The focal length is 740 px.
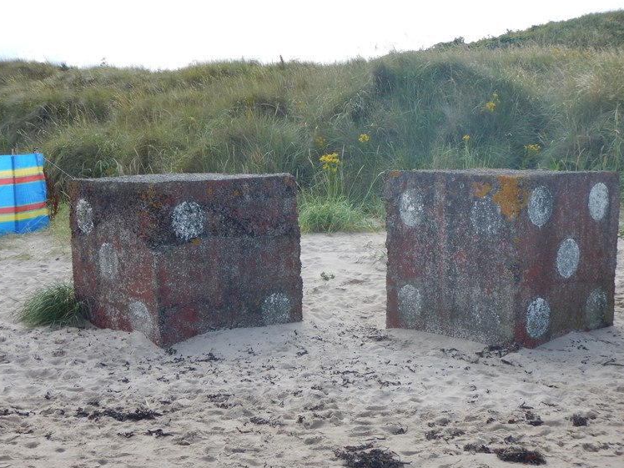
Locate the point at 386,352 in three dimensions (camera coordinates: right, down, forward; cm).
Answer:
(39, 62, 385)

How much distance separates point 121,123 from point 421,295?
912 centimetres

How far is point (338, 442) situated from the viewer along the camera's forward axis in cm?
273

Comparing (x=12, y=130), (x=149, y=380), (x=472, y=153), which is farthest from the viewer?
(x=12, y=130)

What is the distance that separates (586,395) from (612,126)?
6281 mm

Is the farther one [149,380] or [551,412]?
[149,380]

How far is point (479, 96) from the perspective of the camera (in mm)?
9850

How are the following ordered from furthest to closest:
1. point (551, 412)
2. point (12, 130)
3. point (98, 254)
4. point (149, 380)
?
point (12, 130) → point (98, 254) → point (149, 380) → point (551, 412)

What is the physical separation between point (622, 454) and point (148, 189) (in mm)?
2530

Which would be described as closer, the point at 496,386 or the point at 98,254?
the point at 496,386

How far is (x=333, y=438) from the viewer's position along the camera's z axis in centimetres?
277

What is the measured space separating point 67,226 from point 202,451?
581cm

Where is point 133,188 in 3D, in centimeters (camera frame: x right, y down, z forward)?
(-95, -24, 393)

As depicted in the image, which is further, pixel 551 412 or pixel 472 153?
pixel 472 153

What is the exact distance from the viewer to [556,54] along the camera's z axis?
12.4 metres

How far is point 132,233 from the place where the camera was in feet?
13.0

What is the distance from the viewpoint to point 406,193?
13.3 ft

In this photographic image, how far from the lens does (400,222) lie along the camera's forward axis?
4097 millimetres

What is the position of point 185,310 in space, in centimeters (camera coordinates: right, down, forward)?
(-68, 41, 397)

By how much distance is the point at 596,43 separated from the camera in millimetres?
17743

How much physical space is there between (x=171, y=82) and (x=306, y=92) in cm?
480

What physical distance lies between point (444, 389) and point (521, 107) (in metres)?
7.31

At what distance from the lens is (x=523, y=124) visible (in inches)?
375
